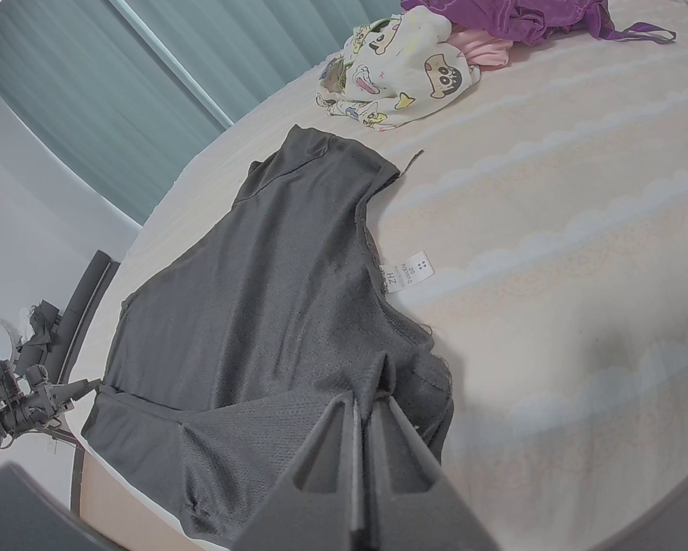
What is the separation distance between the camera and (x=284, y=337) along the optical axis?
17.6cm

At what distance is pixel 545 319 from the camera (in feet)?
0.311

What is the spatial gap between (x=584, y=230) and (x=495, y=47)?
0.860 ft

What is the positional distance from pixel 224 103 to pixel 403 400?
1883 millimetres

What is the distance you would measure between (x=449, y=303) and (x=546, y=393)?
63mm

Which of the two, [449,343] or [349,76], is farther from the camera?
[349,76]

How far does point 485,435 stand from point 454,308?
6.2 centimetres

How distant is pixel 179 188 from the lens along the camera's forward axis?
950 millimetres

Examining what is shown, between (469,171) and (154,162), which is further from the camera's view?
(154,162)

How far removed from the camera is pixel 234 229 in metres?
0.306

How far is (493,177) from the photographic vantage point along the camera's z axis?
0.487 ft

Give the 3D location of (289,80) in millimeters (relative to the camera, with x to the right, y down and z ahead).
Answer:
(-340, -1159, 1269)

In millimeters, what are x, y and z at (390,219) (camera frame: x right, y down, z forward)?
(34, -40, 180)

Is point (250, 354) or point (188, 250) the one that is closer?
point (250, 354)

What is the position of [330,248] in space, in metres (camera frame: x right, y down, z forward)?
(-0.010, -0.020, 0.189)

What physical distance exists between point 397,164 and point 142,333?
0.432 meters

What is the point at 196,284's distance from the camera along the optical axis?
29.8 centimetres

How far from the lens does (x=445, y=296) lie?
129mm

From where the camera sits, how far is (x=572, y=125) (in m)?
0.129

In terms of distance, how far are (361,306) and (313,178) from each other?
0.176 m

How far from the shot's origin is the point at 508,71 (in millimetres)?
202

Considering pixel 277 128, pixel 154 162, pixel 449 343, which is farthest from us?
pixel 154 162

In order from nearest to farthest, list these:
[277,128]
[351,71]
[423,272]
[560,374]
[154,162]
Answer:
[560,374]
[423,272]
[351,71]
[277,128]
[154,162]
